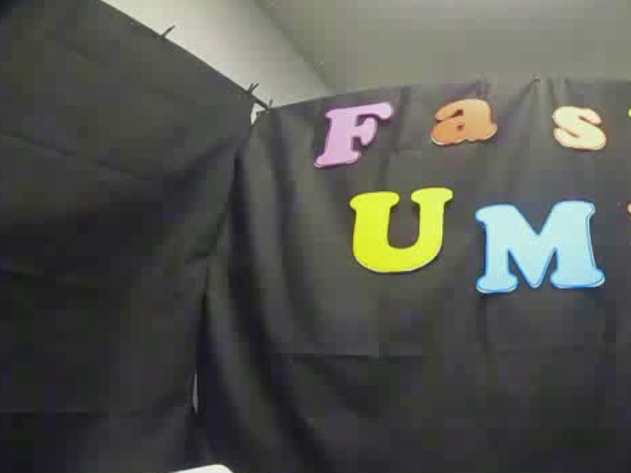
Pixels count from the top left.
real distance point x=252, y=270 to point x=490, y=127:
3.0ft.
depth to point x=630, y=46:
6.0ft.
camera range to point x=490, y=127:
4.5ft.
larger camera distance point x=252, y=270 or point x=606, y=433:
Point x=252, y=270.
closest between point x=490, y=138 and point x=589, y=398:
Point x=589, y=398.
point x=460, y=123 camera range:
4.6ft.
